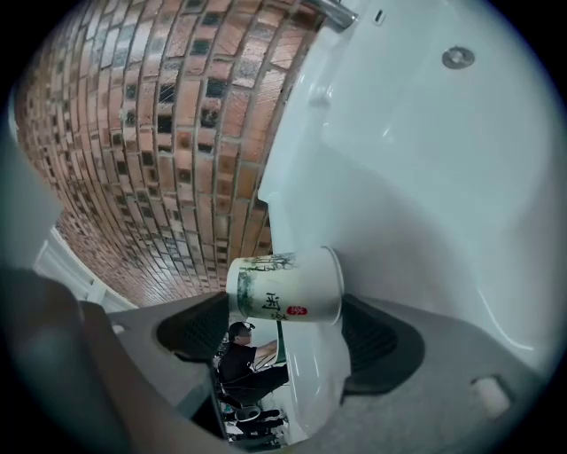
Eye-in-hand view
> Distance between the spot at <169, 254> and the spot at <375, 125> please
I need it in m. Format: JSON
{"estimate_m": 0.853}
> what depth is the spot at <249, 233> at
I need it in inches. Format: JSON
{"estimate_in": 21.0}
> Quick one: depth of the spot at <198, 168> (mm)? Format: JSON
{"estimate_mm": 324}
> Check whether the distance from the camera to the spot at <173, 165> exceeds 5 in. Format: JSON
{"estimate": true}
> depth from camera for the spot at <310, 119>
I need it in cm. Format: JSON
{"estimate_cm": 22.4}
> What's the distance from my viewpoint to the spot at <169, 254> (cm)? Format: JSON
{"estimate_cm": 55.4}
